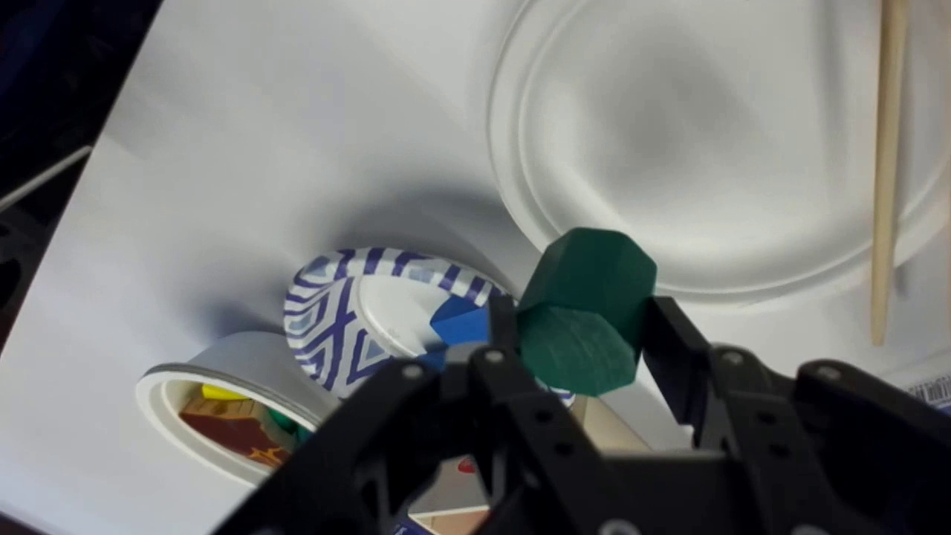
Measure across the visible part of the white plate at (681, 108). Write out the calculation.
Physical span ≈ 12.5 cm
Endpoints: (492, 153), (873, 153)
Span in the image = 873 − 492 = 381 px
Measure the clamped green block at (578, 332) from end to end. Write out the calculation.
Physical span ≈ 5.3 cm
Endpoints: (567, 389), (600, 229)
Span in the image = √((600 − 567)² + (389 − 229)²) = 163 px
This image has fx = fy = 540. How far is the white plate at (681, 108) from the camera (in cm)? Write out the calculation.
Distance from the camera = focal length × physical span ÷ span in the image = 540 × 12.5 ÷ 381 = 17.7 cm
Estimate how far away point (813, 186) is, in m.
0.189
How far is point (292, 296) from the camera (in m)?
0.260
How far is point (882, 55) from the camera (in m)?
0.156
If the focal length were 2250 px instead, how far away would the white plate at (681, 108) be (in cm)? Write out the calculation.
Distance from the camera = focal length × physical span ÷ span in the image = 2250 × 12.5 ÷ 381 = 73.8 cm
